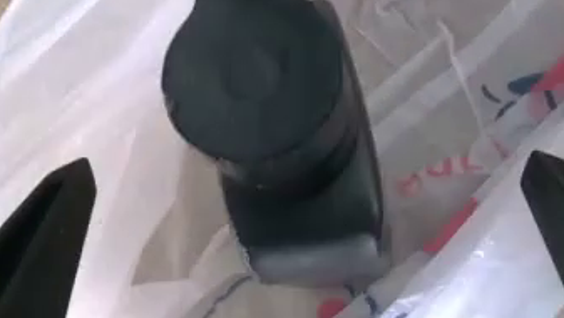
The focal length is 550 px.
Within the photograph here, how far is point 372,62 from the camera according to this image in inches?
8.45

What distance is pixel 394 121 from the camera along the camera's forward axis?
0.208 meters

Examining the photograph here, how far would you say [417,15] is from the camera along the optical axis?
0.214m

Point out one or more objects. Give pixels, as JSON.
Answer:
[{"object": "black spouted cap", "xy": [271, 102]}]

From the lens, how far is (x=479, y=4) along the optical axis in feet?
0.691

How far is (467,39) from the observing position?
0.210 meters

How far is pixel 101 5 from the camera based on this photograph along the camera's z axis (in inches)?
7.94
